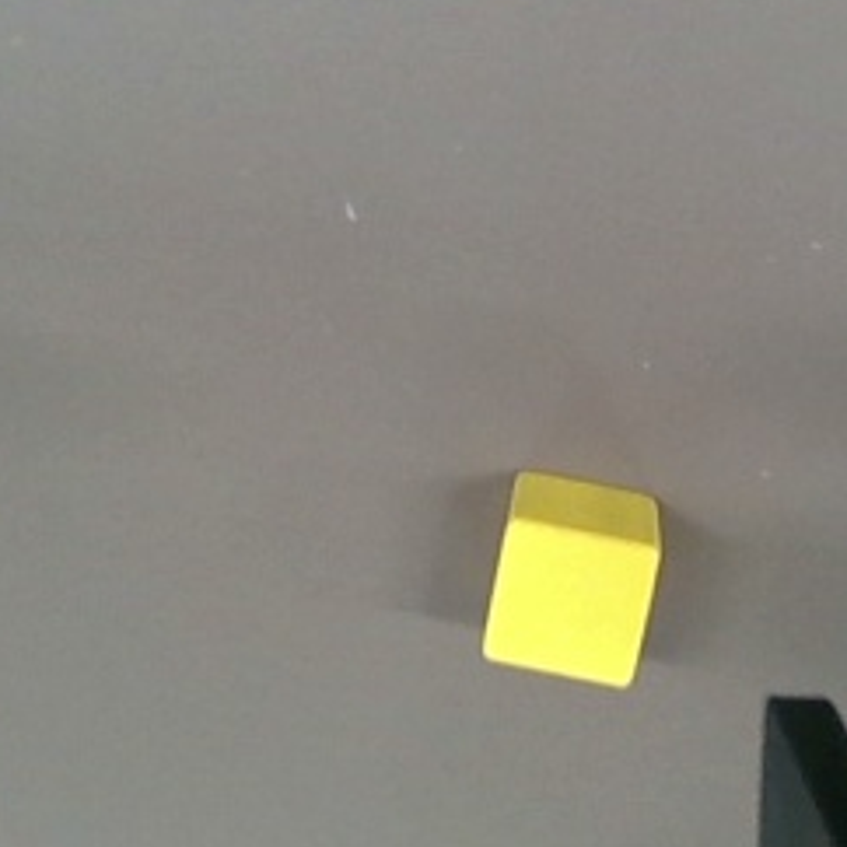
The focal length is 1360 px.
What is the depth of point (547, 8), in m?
0.446
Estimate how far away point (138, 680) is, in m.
0.508
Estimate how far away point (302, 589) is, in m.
0.494
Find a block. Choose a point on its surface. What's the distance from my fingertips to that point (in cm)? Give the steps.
Where the fingertips would meet: pixel (378, 729), depth: about 16.4 cm
Block: pixel (579, 561), depth: about 43.4 cm
Ahead = object depth - fingertip depth = 43.4 - 16.4 = 27.0 cm
Right of the fingertips: about 4.7 cm
Down from the fingertips: about 4.4 cm
Distance = sqrt(ahead^2 + right^2 + down^2) = sqrt(27.0^2 + 4.7^2 + 4.4^2) = 27.8 cm
